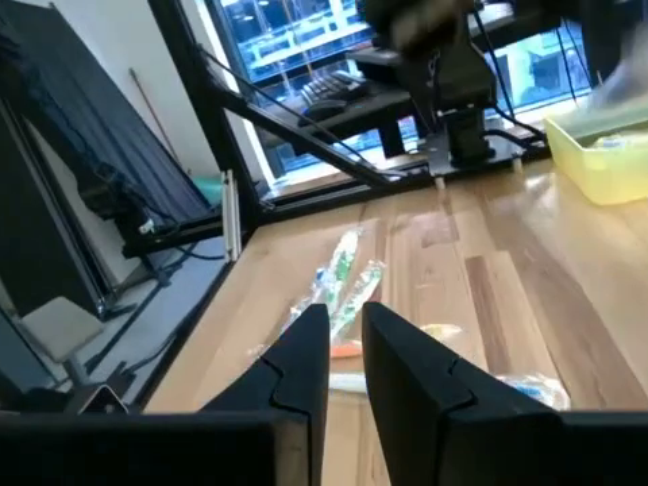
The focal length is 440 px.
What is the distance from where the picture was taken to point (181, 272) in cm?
289.4

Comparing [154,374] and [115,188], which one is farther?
[115,188]

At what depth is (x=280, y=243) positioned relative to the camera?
25.38 inches

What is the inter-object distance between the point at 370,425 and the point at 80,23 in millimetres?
3513

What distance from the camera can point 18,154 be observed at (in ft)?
7.090

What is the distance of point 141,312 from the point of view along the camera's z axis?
8.261ft

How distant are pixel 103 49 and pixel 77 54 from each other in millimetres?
521

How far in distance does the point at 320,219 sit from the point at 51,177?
2.256m

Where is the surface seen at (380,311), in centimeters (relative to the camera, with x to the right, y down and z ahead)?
(1.3, 1.5, 9.9)

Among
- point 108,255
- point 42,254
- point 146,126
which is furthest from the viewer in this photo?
point 146,126

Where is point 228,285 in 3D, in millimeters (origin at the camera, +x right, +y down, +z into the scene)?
(-126, 56, 576)

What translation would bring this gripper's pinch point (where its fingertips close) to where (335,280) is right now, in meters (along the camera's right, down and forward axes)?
(0.006, 0.023, 0.383)

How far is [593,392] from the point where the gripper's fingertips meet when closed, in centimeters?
24.8

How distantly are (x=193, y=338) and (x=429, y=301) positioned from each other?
0.858ft

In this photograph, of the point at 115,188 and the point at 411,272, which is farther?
the point at 115,188

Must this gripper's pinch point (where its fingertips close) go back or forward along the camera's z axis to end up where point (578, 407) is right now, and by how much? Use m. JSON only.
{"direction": "forward", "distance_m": 0.165}

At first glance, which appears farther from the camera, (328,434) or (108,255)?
(108,255)

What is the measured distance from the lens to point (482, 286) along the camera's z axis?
1.343 feet

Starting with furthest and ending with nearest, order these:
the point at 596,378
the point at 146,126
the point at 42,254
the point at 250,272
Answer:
the point at 146,126
the point at 42,254
the point at 250,272
the point at 596,378

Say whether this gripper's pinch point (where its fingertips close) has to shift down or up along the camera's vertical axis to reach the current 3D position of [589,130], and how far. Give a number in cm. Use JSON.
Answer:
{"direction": "up", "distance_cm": 16.8}

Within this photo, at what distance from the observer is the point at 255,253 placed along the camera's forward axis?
641mm

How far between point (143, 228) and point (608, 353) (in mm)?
730

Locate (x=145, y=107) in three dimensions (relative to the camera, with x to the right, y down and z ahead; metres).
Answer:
(-1.320, -1.001, 3.169)

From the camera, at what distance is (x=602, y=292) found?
1.166 ft

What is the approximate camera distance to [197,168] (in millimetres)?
3373

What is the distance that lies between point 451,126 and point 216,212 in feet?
1.397

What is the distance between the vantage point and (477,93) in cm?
58.1
